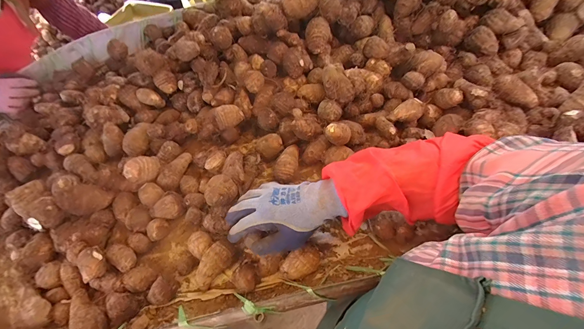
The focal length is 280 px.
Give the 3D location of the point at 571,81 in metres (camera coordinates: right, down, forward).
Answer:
(0.553, -0.163, 0.555)

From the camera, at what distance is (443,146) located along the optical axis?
0.356 meters

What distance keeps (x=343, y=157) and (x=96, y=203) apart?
1.455 feet

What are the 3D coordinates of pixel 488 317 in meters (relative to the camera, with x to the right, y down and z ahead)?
(0.124, 0.097, 0.177)

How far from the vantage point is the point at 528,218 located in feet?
0.667

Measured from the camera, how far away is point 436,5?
0.584 meters

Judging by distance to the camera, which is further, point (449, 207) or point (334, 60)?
point (334, 60)

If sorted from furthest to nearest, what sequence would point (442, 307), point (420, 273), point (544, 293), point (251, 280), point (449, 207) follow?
point (251, 280), point (449, 207), point (420, 273), point (442, 307), point (544, 293)

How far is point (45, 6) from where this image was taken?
80.7 cm

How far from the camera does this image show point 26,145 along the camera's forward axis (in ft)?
1.906

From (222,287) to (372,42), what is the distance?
0.539 meters

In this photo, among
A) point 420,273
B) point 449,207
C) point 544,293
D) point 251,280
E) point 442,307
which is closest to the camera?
point 544,293

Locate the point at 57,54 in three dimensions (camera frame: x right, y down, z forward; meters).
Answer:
(-0.643, -0.302, 0.747)

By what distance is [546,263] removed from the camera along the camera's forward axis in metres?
0.170

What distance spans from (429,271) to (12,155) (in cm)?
79.6

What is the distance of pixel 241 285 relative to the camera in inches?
15.76

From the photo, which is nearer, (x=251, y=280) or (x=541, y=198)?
(x=541, y=198)

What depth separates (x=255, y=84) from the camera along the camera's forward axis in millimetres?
547

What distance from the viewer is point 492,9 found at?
2.008 feet

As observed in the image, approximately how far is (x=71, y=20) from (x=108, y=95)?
19.25 inches

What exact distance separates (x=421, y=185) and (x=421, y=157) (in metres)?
0.035

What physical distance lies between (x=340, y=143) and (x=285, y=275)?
24.1 centimetres

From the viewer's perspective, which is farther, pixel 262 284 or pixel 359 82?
pixel 359 82
